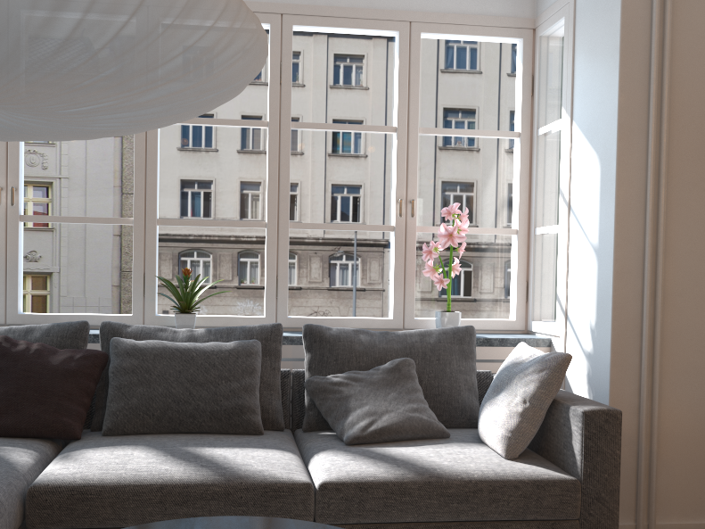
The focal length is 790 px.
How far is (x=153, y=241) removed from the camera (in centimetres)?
406

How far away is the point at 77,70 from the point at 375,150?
56720mm

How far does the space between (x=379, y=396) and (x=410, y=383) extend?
191 mm

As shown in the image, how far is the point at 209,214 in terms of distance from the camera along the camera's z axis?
58.8m

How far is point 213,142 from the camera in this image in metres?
58.9

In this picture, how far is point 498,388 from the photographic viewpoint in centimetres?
321

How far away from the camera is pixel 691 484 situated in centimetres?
350

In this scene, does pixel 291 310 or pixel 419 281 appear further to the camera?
pixel 291 310

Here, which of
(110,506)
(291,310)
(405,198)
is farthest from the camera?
(291,310)

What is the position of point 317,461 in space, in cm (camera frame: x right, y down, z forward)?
(-13, 74, 291)

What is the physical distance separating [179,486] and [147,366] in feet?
2.62

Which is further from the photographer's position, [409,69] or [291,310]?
[291,310]

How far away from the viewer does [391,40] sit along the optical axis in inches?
2256

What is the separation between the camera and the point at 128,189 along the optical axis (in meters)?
58.0

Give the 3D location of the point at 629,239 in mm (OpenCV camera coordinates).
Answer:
(1196, -106, 3462)

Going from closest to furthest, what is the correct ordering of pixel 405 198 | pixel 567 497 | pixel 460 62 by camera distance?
pixel 567 497, pixel 405 198, pixel 460 62

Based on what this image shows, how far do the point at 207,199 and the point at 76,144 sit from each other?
10381 millimetres

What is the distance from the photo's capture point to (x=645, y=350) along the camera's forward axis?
3.43 meters

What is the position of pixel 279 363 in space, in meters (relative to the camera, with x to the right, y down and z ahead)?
(-0.33, 0.45, 3.55)

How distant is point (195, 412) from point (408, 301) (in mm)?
1480

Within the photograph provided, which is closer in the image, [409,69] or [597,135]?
[597,135]

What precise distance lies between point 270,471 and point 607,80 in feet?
7.37

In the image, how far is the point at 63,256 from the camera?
5775 centimetres
